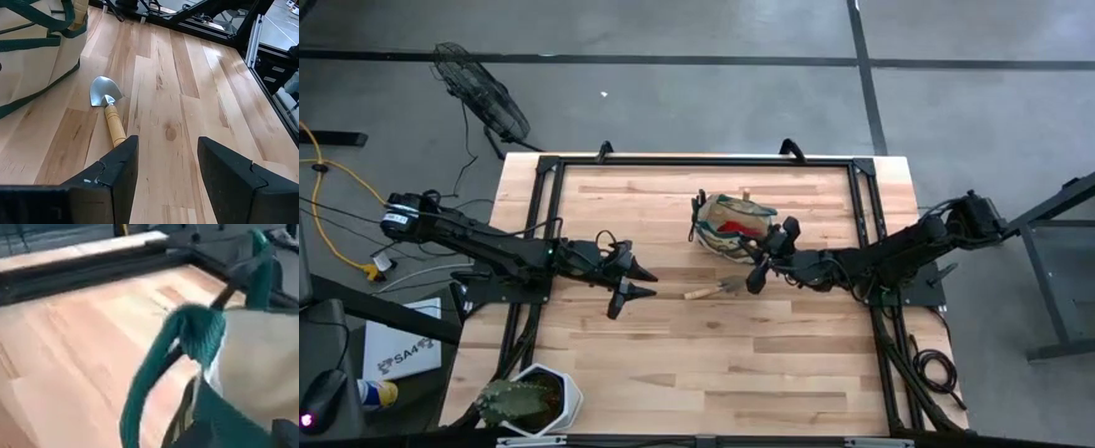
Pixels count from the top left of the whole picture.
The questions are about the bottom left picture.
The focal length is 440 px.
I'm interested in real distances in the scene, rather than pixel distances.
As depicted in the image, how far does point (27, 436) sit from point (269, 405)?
8.32 inches

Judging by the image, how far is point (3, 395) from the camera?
41.3cm

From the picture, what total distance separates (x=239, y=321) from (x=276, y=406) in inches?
2.09

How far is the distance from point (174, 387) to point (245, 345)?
18.6 cm

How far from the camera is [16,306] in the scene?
0.578m

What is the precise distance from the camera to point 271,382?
235 millimetres

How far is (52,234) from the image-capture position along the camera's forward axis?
3555 millimetres

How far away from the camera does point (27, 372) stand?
0.444 metres

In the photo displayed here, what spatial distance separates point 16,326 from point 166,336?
382 millimetres

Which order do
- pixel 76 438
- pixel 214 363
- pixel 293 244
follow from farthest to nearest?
1. pixel 293 244
2. pixel 76 438
3. pixel 214 363

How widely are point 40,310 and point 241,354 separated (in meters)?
0.383

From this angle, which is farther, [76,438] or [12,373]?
[12,373]

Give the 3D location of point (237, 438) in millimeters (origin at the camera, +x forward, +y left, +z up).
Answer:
(146, -30, -35)

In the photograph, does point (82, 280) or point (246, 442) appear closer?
point (246, 442)

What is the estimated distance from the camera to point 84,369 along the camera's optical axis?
0.444m

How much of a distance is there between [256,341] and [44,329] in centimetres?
34.1

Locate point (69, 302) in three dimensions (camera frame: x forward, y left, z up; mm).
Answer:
(580, 99, 43)

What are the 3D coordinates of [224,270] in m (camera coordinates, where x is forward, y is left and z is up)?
(0.622, -0.109, 0.093)

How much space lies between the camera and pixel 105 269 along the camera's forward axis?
641mm

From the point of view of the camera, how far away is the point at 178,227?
3535 millimetres

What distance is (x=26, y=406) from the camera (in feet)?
1.302

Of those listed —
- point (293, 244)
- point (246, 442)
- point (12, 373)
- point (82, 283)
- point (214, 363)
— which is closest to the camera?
point (246, 442)

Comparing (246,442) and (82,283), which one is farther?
(82,283)
